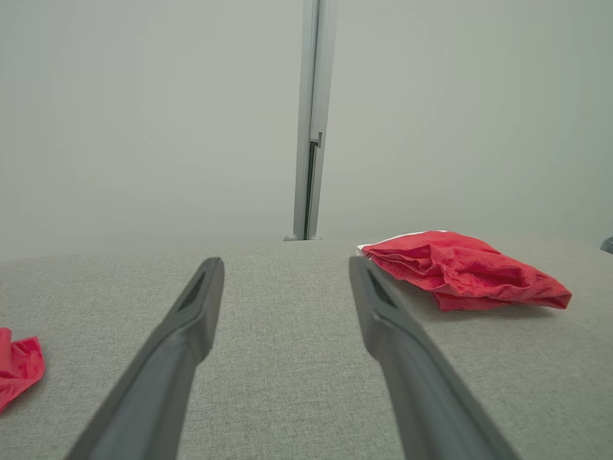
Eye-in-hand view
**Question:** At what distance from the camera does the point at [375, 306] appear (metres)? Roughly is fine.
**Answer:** 0.08 metres

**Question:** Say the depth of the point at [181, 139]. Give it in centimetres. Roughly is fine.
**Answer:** 69 centimetres

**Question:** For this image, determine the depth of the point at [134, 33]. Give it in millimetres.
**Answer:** 593 millimetres

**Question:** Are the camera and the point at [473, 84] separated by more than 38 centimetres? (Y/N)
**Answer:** Y

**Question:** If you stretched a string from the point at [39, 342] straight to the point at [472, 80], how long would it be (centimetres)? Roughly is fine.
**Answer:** 92 centimetres

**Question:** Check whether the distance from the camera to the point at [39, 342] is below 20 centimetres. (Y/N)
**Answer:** N

